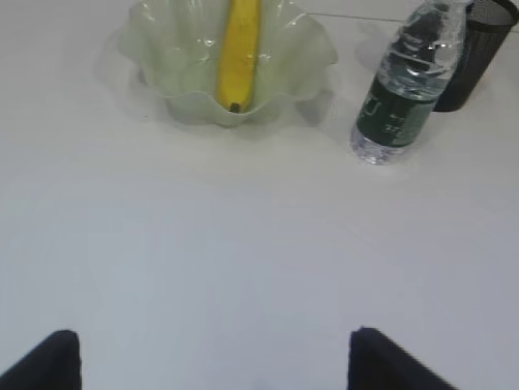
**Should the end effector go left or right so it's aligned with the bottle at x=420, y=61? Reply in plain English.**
From the hand's current position, the bottle at x=420, y=61 is to the right.

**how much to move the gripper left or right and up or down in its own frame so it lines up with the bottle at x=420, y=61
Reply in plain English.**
In the gripper's frame, pointing the fingers straight at the bottle at x=420, y=61 calls for a shift of 16.9 cm right and 5.2 cm up.

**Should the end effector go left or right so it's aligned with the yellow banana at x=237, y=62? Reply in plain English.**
From the hand's current position, the yellow banana at x=237, y=62 is to the right.

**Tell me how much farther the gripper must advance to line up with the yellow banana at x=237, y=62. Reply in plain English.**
The forward offset of the yellow banana at x=237, y=62 from the gripper's fingertips along the approach axis is 43.8 cm.

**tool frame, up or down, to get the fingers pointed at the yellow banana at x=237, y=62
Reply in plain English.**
In the tool frame, the vertical direction toward the yellow banana at x=237, y=62 is up.

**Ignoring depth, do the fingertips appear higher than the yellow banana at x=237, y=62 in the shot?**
No.

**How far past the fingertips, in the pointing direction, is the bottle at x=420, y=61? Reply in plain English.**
To be level with the bottle at x=420, y=61, the gripper must still advance 33.7 cm.

